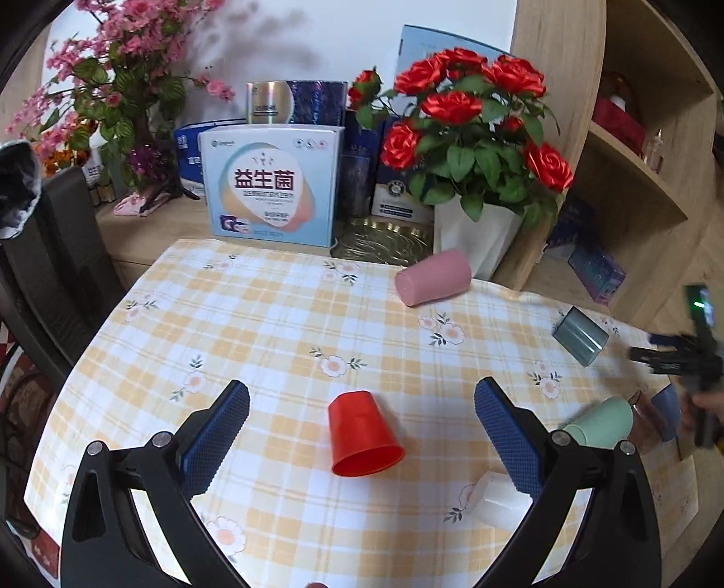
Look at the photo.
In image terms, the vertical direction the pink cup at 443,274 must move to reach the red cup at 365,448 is down.
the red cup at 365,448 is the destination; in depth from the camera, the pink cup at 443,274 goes closer
